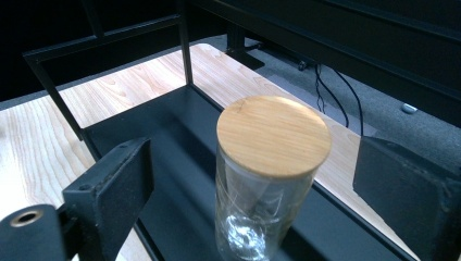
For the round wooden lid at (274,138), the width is 6.5 centimetres.
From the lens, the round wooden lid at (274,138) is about 13.5 centimetres away.
